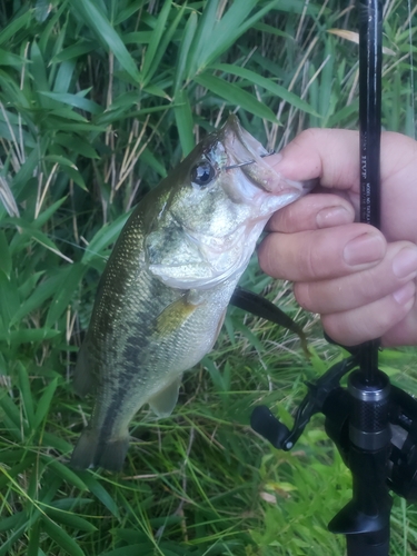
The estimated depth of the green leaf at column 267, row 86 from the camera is 25.2 inches.
